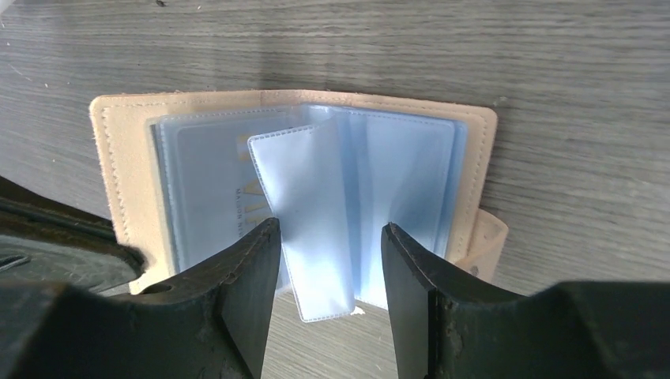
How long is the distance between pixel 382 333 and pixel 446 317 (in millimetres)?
139

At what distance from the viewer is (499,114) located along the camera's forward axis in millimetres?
127

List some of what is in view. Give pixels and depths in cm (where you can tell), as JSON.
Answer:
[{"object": "card holder", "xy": [127, 158], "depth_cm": 11.4}, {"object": "loose see-through sleeve", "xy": [316, 222]}]

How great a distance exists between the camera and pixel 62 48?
25.1cm

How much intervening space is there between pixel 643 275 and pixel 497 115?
0.077m

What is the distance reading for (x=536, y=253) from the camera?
0.136 m

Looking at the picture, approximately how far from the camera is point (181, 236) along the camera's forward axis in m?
0.127

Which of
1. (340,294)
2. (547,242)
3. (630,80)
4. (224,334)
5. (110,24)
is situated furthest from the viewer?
(110,24)

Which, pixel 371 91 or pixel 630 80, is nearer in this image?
pixel 630 80

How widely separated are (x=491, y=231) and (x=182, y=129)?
12.5cm

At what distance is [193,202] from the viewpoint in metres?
0.127

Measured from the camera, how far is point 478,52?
12.4cm

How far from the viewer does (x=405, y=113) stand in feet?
0.458

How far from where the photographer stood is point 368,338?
193 mm

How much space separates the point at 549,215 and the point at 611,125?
3.7 cm

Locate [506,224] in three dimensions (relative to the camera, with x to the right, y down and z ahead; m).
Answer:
(0.069, 0.014, 0.138)

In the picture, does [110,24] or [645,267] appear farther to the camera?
[110,24]

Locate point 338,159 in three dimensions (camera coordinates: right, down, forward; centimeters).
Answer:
(0.1, -1.3, 14.3)
